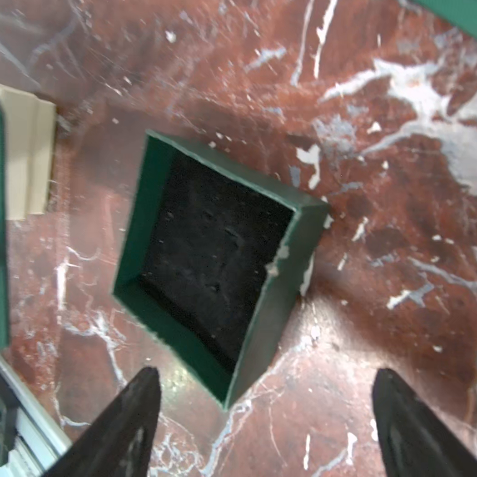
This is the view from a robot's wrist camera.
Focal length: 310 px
What is the depth gap between the gripper fingertips and the lift-off lid box at column 216, row 257, along the approach direction only? [centimetres] Just the number.
Answer: 5.3
What's the left-right and up-down distance between where the gripper is pointing and the lift-off lid box at column 216, row 257? [centimetres] Just the number. Use signs: + is left and up.
Answer: 2.3, 0.6
